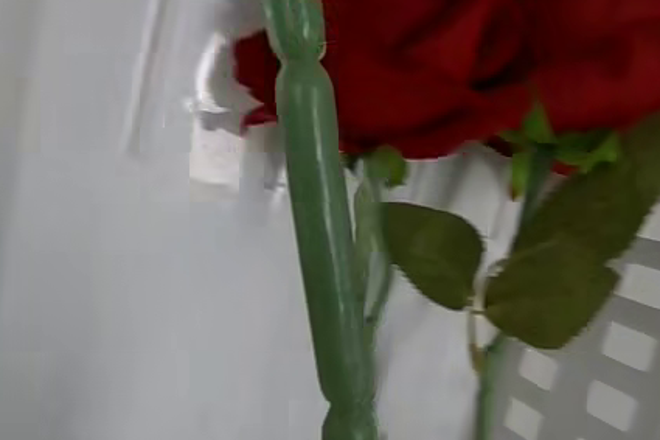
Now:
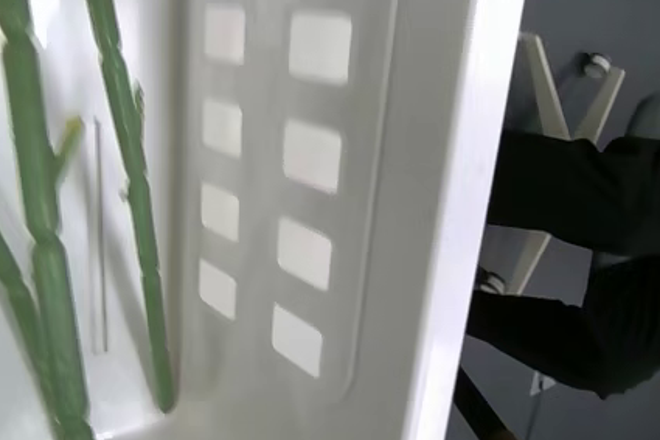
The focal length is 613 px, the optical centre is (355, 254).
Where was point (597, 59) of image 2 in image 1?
out of view
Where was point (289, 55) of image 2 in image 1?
out of view
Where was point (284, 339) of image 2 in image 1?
out of view
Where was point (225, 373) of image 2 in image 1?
out of view
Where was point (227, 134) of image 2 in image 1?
out of view
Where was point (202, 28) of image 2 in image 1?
[507, 409]
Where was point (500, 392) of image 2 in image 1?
out of view
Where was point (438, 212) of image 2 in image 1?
out of view
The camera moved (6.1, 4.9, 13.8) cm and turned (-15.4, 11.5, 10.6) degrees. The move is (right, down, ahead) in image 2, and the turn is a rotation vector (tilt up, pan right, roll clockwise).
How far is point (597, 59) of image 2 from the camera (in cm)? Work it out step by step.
Same point in image 1: out of view, so can't triangulate
Estimated depth ≈ 157.8 cm
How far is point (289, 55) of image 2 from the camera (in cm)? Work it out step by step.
Same point in image 1: out of view, so can't triangulate
Estimated depth ≈ 15.2 cm
